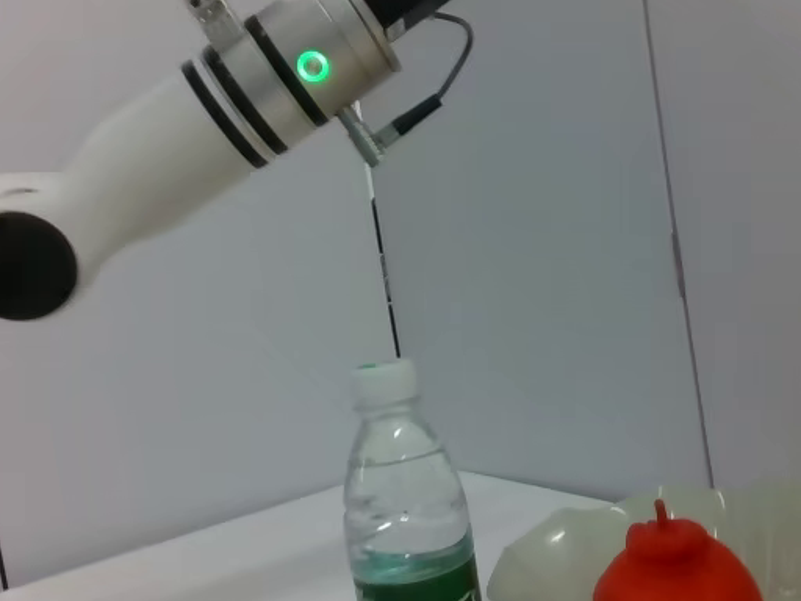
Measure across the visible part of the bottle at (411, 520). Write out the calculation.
Physical span ≈ 5.9 cm
Endpoints: (345, 531), (469, 512)
Span in pixels = √((469 - 345)² + (531 - 512)²) = 125 px
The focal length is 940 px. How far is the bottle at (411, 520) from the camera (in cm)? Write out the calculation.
Depth = focal length · physical span / span in pixels = 940 · 5.9 / 125 = 44.4 cm
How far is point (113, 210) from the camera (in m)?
0.47
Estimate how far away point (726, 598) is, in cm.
45.4
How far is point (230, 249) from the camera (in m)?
0.92
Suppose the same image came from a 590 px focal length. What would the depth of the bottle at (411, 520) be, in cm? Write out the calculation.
Depth = focal length · physical span / span in pixels = 590 · 5.9 / 125 = 27.8 cm
